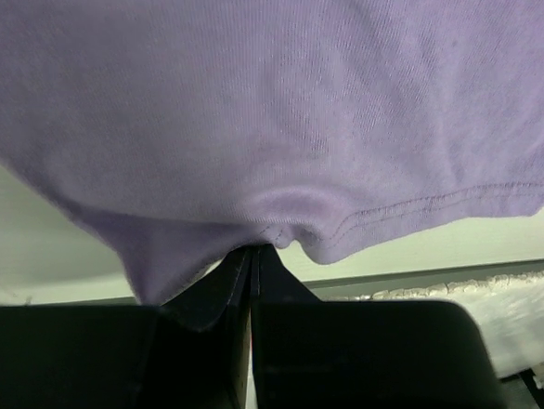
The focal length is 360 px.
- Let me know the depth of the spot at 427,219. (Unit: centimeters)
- about 15.2 centimeters
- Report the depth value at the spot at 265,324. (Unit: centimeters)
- about 3.9 centimeters
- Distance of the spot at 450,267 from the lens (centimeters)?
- about 22.4 centimeters
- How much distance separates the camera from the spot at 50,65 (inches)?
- about 2.9 inches
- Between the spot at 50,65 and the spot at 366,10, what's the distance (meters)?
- about 0.068 meters
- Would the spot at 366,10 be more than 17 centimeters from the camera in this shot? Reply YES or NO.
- NO
